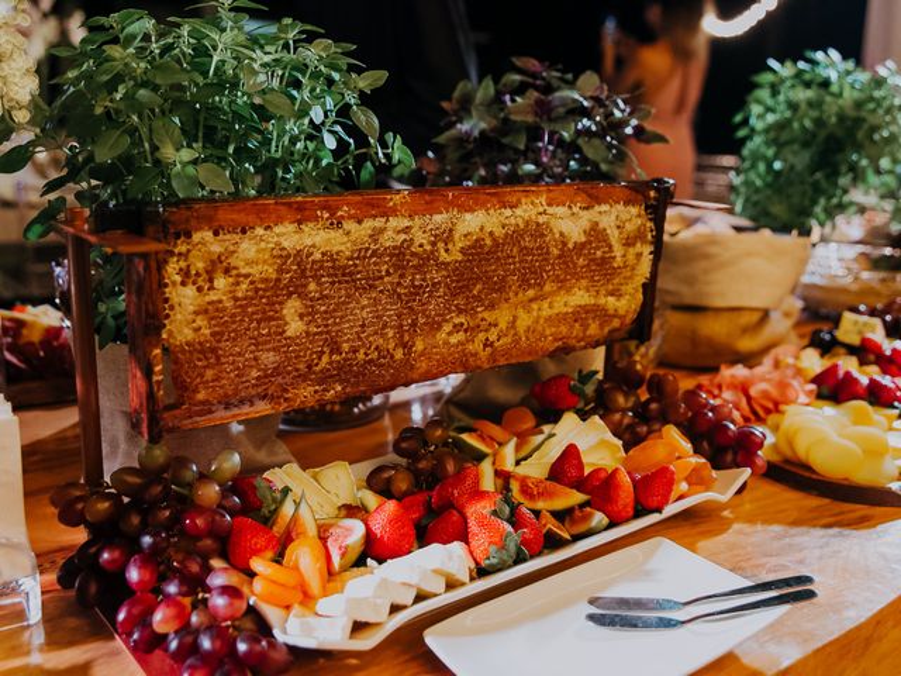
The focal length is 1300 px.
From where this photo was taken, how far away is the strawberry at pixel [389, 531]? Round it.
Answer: 85 centimetres.
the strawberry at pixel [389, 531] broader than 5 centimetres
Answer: No.
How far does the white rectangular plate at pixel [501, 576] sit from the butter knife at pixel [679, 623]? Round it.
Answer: 11 centimetres.
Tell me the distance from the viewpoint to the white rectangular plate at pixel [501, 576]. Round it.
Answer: 84 centimetres.
